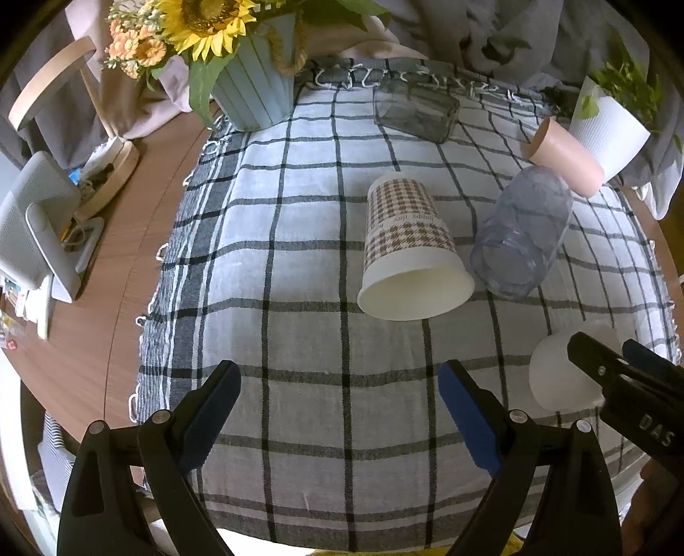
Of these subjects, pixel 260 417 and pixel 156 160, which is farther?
pixel 156 160

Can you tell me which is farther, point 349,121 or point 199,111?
point 349,121

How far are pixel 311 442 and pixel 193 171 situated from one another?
1.105 feet

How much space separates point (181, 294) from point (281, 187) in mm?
142

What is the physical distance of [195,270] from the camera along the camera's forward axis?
21.7 centimetres

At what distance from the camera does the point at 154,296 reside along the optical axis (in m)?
0.214

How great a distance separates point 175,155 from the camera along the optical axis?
31.4cm

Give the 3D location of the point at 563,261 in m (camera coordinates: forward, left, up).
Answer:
(0.195, -0.230, 0.029)

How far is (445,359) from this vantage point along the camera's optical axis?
0.175 meters

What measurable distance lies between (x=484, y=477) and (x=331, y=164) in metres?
0.320

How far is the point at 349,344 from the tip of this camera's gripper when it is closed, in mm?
54

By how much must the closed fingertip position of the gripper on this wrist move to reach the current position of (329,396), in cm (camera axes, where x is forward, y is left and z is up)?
(4.1, 0.6, -3.8)

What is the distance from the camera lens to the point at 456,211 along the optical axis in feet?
0.733

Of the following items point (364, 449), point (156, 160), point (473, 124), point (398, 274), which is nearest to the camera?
point (398, 274)

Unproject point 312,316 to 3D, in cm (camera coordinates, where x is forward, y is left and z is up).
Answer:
(19.4, 2.0, -2.0)

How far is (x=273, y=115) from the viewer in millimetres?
288

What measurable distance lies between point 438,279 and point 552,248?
10.5 cm

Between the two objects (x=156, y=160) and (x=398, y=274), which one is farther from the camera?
(x=156, y=160)

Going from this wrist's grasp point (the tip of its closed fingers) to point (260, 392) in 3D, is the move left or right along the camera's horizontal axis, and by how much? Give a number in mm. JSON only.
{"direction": "left", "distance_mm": 57}

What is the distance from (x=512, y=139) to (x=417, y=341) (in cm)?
33.4

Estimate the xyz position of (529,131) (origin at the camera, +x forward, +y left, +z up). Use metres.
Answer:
(0.284, -0.310, 0.257)

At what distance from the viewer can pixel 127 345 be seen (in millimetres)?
198

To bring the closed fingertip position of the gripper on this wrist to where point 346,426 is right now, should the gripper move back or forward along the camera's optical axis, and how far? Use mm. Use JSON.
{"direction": "forward", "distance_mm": 32}

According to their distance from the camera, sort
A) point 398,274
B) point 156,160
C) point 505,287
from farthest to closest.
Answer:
point 156,160, point 505,287, point 398,274

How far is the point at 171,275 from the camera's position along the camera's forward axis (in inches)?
8.61

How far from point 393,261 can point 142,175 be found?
0.427m

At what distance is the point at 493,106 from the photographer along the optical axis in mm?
308
